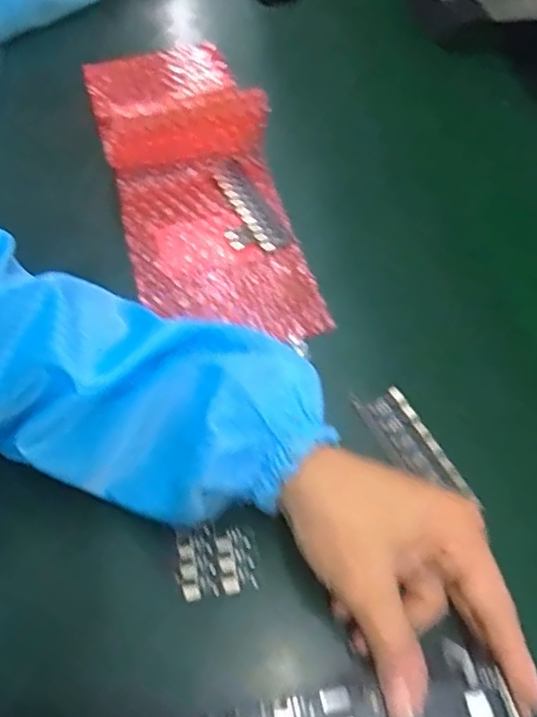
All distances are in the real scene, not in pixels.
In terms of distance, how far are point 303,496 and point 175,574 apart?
9.3 cm

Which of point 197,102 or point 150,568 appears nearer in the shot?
point 150,568

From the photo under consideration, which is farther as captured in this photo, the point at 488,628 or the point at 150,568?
the point at 150,568

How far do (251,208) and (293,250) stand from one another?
5.0cm

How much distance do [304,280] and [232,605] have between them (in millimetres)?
214

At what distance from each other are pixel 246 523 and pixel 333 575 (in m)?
0.072

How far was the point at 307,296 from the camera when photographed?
41.8 cm

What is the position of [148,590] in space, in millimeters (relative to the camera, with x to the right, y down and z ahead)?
(-61, 117, 317)

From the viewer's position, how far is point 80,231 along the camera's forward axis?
0.469 metres

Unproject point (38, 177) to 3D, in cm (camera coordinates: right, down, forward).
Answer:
(-19.3, -15.2, 50.2)

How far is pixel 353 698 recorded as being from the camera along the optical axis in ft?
0.891

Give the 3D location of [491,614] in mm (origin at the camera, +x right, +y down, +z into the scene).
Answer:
(92, 106, 269)

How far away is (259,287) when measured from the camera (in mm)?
422

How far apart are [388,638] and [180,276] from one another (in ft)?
0.851

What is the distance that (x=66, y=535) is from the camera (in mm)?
336

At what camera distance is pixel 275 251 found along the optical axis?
1.441 feet

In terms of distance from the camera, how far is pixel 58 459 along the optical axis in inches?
12.19

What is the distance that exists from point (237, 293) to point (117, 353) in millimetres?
133

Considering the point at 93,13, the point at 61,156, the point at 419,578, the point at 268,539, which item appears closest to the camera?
the point at 419,578

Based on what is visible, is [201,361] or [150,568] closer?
[201,361]

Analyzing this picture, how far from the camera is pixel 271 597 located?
31.5 cm

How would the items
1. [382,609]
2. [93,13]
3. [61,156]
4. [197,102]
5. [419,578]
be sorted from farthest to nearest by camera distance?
1. [93,13]
2. [61,156]
3. [197,102]
4. [419,578]
5. [382,609]

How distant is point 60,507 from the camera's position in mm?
345
